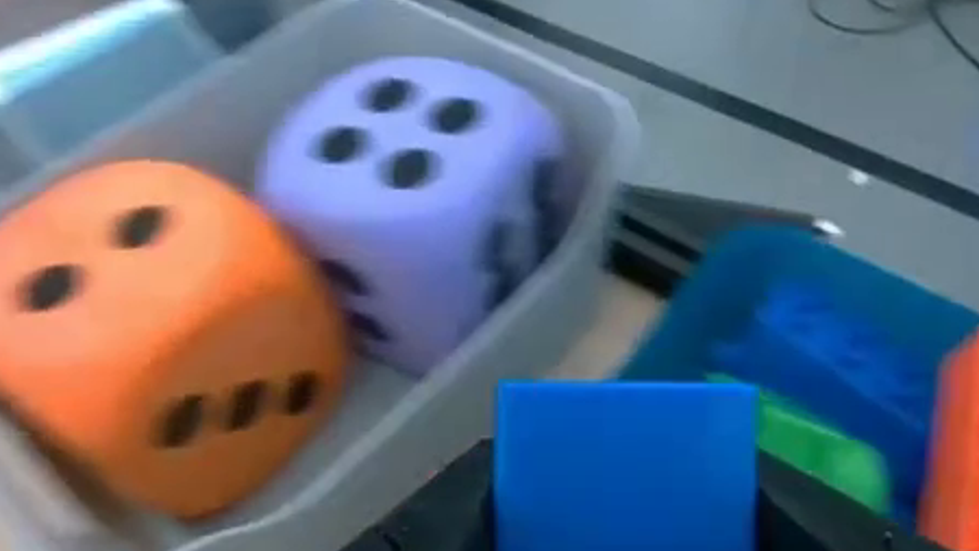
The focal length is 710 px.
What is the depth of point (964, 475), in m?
0.156
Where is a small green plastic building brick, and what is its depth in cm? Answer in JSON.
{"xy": [834, 458], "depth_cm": 15.2}
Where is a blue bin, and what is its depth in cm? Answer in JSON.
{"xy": [762, 255], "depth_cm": 20.5}
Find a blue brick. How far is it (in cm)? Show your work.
Pixel: (623, 456)
Edges: (497, 545), (753, 545)
Span in pixels = 753 - 497 = 256 px
Real span ≈ 3.1 cm
Distance = focal length * real span / span in pixels = 710 * 3.1 / 256 = 8.6 cm
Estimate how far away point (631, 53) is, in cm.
175.9
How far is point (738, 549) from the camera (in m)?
0.083
